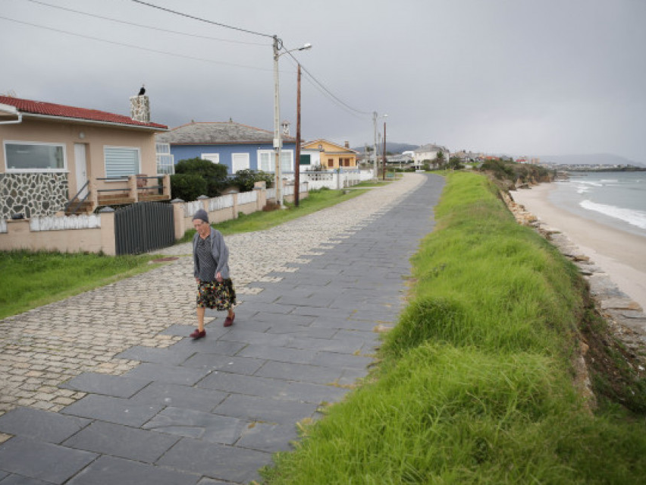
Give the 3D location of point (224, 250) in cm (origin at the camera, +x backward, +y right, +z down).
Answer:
(-616, -121, 9)

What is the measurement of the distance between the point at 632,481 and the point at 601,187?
74927 mm

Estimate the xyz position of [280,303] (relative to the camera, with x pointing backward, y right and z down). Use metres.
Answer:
(-7.69, -0.66, 0.92)

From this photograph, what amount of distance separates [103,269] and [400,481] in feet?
31.1

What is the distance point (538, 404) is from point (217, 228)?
1384cm

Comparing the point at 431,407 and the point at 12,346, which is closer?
the point at 431,407

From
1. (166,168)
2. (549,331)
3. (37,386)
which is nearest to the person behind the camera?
(37,386)

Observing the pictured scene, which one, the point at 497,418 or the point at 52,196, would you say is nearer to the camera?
the point at 497,418

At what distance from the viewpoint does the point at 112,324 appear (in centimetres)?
676

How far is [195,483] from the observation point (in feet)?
10.8

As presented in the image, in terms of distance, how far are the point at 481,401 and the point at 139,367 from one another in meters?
3.43

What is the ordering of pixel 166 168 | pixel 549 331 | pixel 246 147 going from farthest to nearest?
1. pixel 246 147
2. pixel 166 168
3. pixel 549 331

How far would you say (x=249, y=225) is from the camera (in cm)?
1761

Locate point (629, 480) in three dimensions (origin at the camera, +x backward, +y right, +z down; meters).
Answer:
(-3.00, 1.76, 1.37)

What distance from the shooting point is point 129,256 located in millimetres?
11823

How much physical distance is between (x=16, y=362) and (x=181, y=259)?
20.3ft

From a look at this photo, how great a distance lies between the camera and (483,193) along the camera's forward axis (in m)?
24.4

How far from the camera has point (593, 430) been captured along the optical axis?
11.1ft

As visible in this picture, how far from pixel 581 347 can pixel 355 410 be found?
448 cm

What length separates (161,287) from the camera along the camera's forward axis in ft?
29.2

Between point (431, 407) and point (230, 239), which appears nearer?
point (431, 407)

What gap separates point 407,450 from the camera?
3.19 meters

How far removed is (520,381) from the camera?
12.6ft
